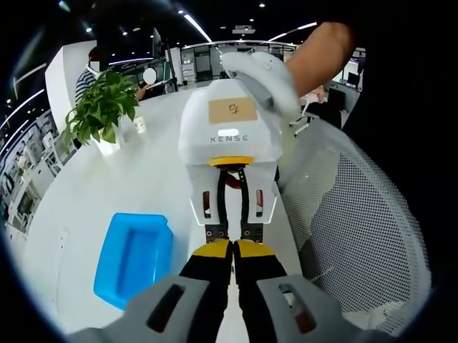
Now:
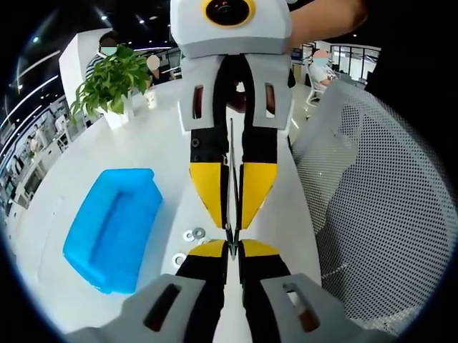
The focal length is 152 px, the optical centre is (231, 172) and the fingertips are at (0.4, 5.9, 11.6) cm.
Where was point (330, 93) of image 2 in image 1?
[313, 130]
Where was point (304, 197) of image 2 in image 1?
[287, 220]
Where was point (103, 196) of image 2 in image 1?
[119, 237]
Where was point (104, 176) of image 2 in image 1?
[116, 219]
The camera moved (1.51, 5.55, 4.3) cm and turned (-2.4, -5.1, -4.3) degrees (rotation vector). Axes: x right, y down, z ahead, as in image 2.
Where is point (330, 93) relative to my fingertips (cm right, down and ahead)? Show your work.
Same point in image 1: (313, 130)
Lens distortion: too large to triangulate
Estimated depth ≈ 18.5 cm
Right of the camera ≈ 16.4 cm
Down from the camera ≈ -13.1 cm
Offset = (right, down, depth) − fingertips = (16.4, -13.1, 18.5) − (0.4, 5.9, 11.6) = (16.0, -19.0, 6.9) cm
Between the fingers? no
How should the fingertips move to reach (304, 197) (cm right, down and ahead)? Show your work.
Same point in image 1: (287, 220)
Lens distortion: too large to triangulate
Estimated depth ≈ 19.5 cm
Right of the camera ≈ 10.3 cm
Down from the camera ≈ 3.6 cm
Offset = (right, down, depth) − fingertips = (10.3, 3.6, 19.5) − (0.4, 5.9, 11.6) = (9.9, -2.3, 7.9) cm
Between the fingers? no
